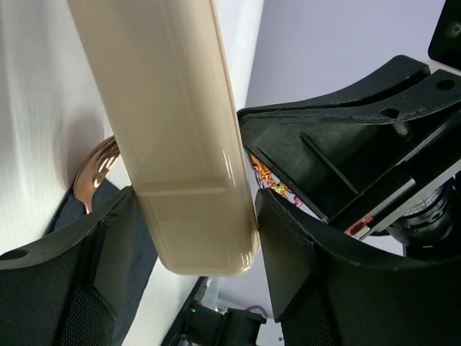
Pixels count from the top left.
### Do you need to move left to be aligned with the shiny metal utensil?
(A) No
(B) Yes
(B) Yes

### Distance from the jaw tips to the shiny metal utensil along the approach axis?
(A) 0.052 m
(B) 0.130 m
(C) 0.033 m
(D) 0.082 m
(C) 0.033 m

